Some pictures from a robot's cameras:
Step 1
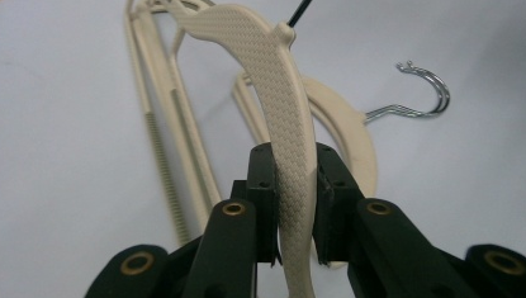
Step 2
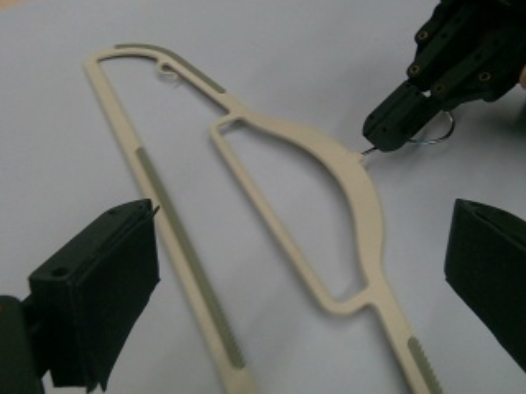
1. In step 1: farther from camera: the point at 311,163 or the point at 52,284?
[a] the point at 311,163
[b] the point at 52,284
b
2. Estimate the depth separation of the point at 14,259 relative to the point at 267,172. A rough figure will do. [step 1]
3 inches
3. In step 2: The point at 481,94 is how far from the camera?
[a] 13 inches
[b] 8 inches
b
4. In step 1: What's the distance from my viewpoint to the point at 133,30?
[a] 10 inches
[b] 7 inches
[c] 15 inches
a
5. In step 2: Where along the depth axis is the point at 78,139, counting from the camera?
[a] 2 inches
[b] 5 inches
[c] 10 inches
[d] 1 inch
c
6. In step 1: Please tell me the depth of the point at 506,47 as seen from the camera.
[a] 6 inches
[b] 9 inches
b
